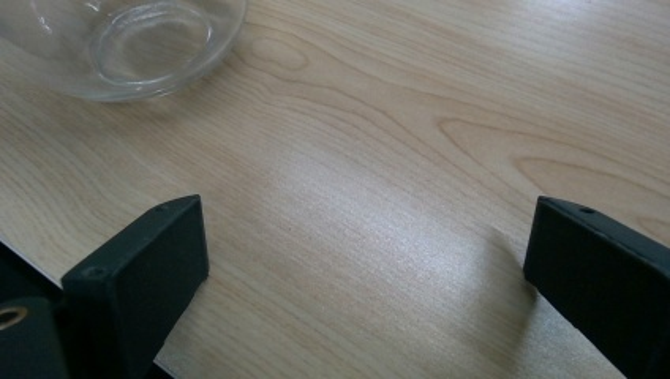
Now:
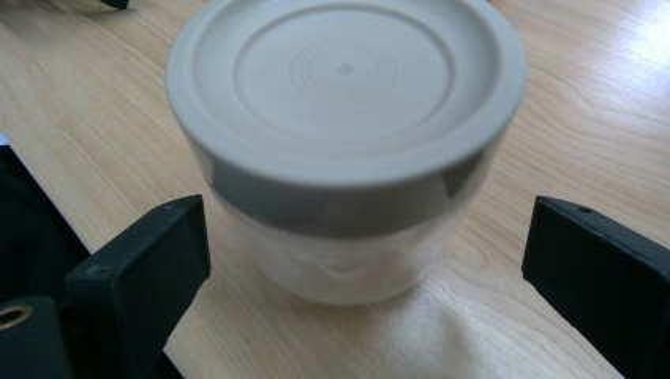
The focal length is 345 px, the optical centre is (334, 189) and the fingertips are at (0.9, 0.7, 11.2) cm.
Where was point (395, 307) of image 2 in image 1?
[207, 113]
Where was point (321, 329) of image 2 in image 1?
[124, 143]
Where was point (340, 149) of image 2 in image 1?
out of view
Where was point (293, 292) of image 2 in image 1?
[100, 111]
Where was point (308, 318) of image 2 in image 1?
[110, 135]
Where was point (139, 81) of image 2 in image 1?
out of view
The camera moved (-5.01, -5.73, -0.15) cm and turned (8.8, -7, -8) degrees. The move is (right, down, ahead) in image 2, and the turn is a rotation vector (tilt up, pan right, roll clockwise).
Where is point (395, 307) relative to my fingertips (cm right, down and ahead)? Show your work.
Match in image 1: (207, 113)
Lens distortion: small
Without the rotation = (207, 113) rotated by (-8.8, 7, 8) degrees = (263, 156)
Shift in y = 156 - 307 = -151 px
Pixels from centre = 156 - 189 = -33 px
Depth = (focal length * move down - pixels from centre * move ahead) / shift = (345 * (-5.73) - (-33) * (-0.15)) / (-151) = (-1976.85 - 4.95) / (-151) = -1981.8 / (-151) = 13.1 cm
Right of the camera = (x - centre x) * depth / focal length = (395 - 334) * 13.1 / 345 = 2.3 cm
Down from the camera = (y - centre y) * depth / focal length = (307 - 189) * 13.1 / 345 = 4.5 cm
Offset = (right, down, depth) - fingertips = (2.3, 4.5, 13.1) - (0.9, 0.7, 11.2) = (1.4, 3.8, 1.9) cm
Between the fingers? no
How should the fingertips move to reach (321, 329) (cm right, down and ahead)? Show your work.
Match in image 1: (124, 143)
Lens distortion: small
Without the rotation = (124, 143) rotated by (-8.8, 7, 8) degrees = (184, 174)
Shift in y = 174 - 329 = -155 px
Pixels from centre = 174 - 189 = -15 px
Depth = (focal length * move down - pixels from centre * move ahead) / shift = (345 * (-5.73) - (-15) * (-0.15)) / (-155) = (-1976.85 - 2.25) / (-155) = -1979.1 / (-155) = 12.8 cm
Right of the camera = (x - centre x) * depth / focal length = (321 - 334) * 12.8 / 345 = -0.5 cm
Down from the camera = (y - centre y) * depth / focal length = (329 - 189) * 12.8 / 345 = 5.2 cm
Offset = (right, down, depth) - fingertips = (-0.5, 5.2, 12.8) - (0.9, 0.7, 11.2) = (-1.4, 4.5, 1.6) cm
Between the fingers? no
